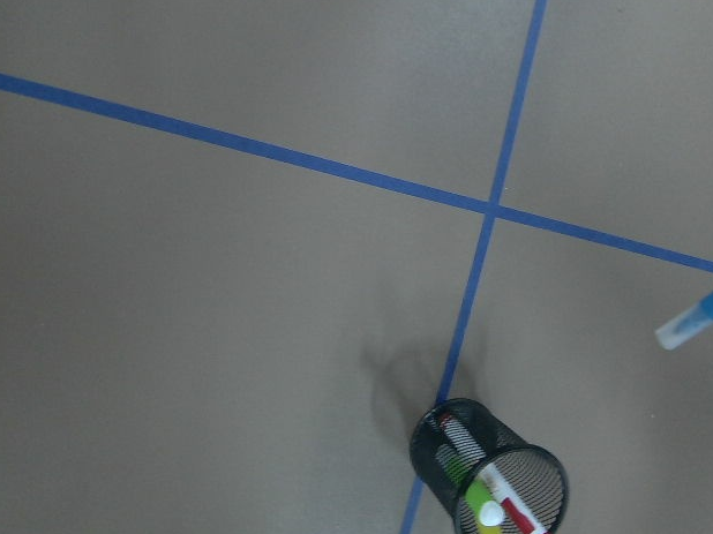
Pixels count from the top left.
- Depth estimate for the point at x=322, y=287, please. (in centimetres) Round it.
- About 41 cm.
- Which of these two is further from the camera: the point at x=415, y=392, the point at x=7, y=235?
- The point at x=415, y=392.
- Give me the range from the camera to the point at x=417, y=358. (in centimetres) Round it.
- About 44 cm.
